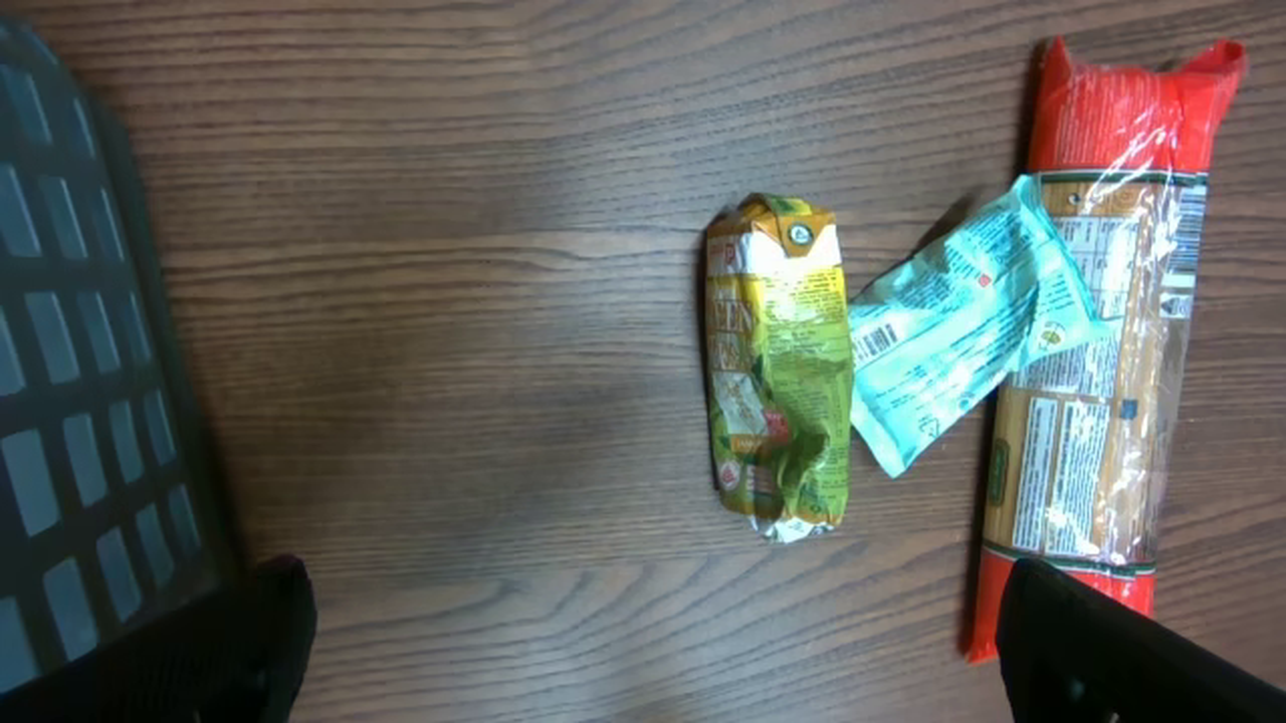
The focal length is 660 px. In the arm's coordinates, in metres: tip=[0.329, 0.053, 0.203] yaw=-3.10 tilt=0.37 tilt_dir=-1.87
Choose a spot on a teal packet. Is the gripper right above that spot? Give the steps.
Teal packet: pixel (979, 308)
Going straight down, the gripper lands at: (587, 385)
Offset right in the image ≈ 0.174 m
Offset up in the image ≈ 0.037 m
Image right, in the arm's axes = (cos(yaw), sin(yaw)) = (cos(-3.10), sin(-3.10)) = (-0.999, -0.042)
Image up, in the arm's axes = (-sin(yaw), cos(yaw)) = (0.042, -0.999)
Move = offset right × image right + offset up × image up = 0.174 × (-0.999, -0.042) + 0.037 × (0.042, -0.999) = (-0.172, -0.044) m
Goal = tip + move = (0.329, 0.053) + (-0.172, -0.044) = (0.157, 0.009) m
Length of the move = √((-0.172)² + (-0.044)²) = 0.178 m
Lined up (within 0.02 m)? 0.178 ≥ 0.02, so no
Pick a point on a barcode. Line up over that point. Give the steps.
Barcode: pixel (1194, 193)
Going straight down, the gripper lands at: (587, 385)
Offset right in the image ≈ 0.267 m
Offset up in the image ≈ 0.088 m
Image right, in the arm's axes = (cos(yaw), sin(yaw)) = (cos(-3.10), sin(-3.10)) = (-0.999, -0.042)
Image up, in the arm's axes = (-sin(yaw), cos(yaw)) = (0.042, -0.999)
Move = offset right × image right + offset up × image up = 0.267 × (-0.999, -0.042) + 0.088 × (0.042, -0.999) = (-0.263, -0.099) m
Goal = tip + move = (0.329, 0.053) + (-0.263, -0.099) = (0.066, -0.046) m
Length of the move = √((-0.263)² + (-0.099)²) = 0.281 m
Lined up to begin with (within 0.02 m)? 0.281 ≥ 0.02, so no
